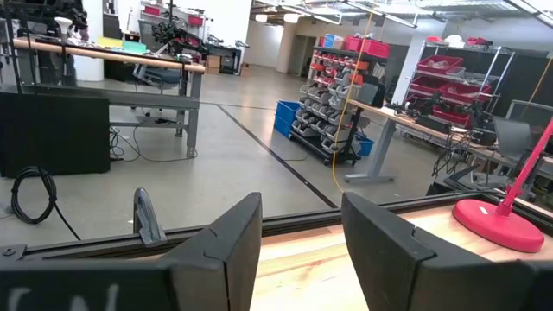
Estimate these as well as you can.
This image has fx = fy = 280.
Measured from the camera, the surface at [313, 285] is 12.8 in away.
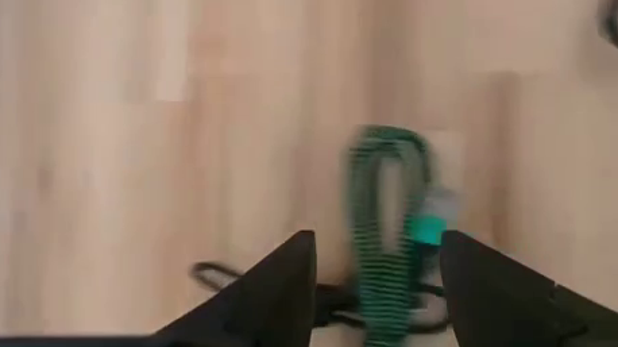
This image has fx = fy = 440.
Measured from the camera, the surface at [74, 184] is 9.6 in away.
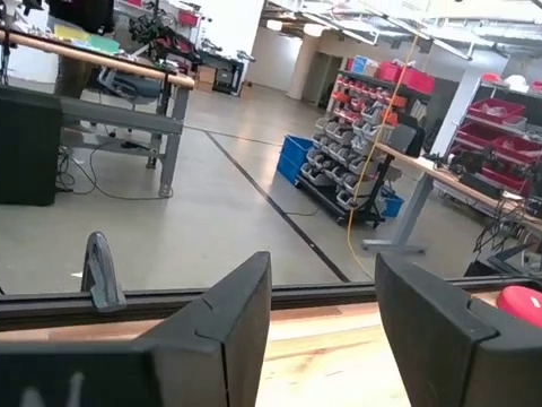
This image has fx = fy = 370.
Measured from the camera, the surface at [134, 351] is 1.4 in away.
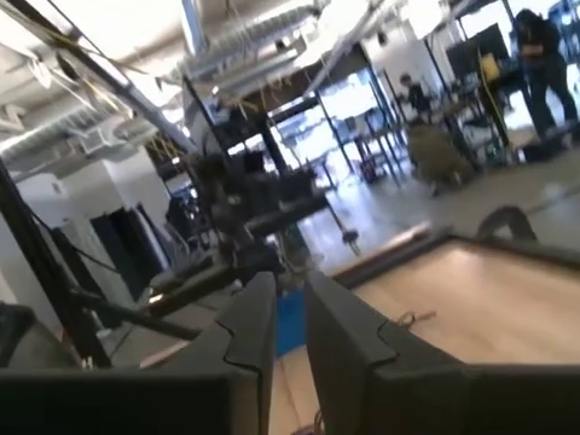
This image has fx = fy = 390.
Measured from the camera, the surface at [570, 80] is 161.2 in away.
